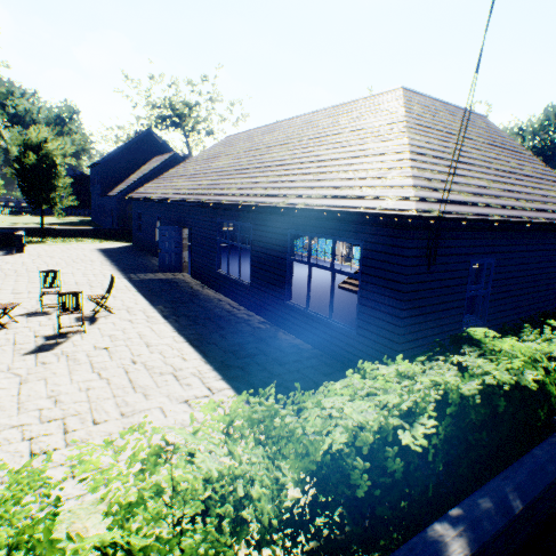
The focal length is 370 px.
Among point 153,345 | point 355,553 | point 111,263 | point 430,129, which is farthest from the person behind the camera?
point 111,263

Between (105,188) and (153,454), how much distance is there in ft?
144

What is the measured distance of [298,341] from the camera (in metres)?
9.60

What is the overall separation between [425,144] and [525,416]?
6.72 metres

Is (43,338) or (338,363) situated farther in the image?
(43,338)

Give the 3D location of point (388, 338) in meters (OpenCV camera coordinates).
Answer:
(2.20, 1.18, 7.09)

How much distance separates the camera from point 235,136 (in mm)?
23030

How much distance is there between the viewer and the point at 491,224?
7006 millimetres

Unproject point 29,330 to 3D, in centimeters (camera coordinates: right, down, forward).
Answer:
(-627, 131, 981)

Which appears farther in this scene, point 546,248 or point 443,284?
point 546,248

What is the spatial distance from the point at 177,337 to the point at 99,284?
6.98 meters

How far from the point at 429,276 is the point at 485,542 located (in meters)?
4.69

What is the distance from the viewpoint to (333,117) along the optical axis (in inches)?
551

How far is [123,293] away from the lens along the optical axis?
45.0ft

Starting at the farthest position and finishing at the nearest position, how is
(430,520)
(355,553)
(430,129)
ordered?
(430,129) → (430,520) → (355,553)

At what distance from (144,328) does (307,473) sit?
328 inches

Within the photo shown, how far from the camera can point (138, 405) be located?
6.48 m

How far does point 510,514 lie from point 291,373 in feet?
15.9

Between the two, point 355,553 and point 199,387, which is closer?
point 355,553

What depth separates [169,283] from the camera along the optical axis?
15626 mm

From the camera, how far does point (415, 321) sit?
700cm

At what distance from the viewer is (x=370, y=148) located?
9406 millimetres

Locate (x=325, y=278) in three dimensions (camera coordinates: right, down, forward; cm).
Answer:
(247, -3, 1828)
